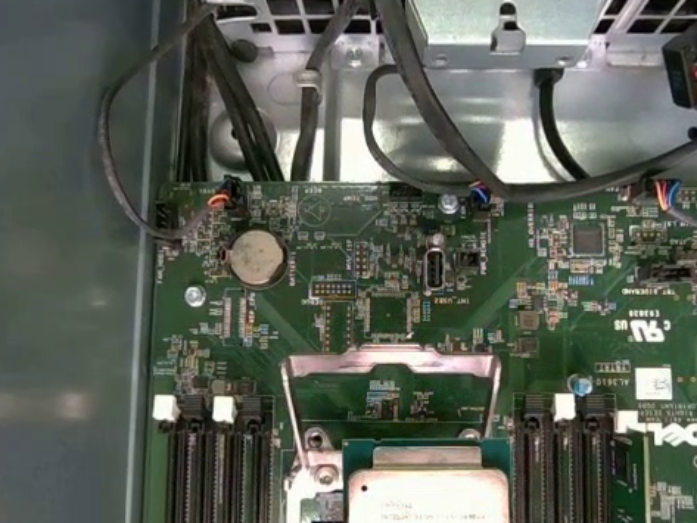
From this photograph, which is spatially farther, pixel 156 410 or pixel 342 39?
pixel 342 39

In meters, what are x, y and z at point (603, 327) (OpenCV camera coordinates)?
(0.093, 0.024, 0.207)

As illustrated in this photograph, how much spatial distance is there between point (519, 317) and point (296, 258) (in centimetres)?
8.5

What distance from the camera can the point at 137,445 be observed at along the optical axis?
20.9 cm

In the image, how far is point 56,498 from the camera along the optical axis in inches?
6.43

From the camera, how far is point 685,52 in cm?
17.8

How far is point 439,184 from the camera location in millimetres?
189

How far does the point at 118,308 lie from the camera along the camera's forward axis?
0.202 m

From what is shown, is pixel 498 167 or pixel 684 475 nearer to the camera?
pixel 684 475

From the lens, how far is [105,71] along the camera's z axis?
0.195 metres

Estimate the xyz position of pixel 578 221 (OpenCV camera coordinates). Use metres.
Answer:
(0.086, -0.015, 0.214)

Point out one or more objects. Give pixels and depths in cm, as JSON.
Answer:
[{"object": "cpu cover", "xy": [388, 364], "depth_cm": 21.1}]

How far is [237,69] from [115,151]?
0.244 ft

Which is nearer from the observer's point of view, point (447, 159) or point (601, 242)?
point (601, 242)

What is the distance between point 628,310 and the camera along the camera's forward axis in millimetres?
207

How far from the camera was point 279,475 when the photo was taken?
0.206 metres

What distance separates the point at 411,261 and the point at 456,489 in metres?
0.091
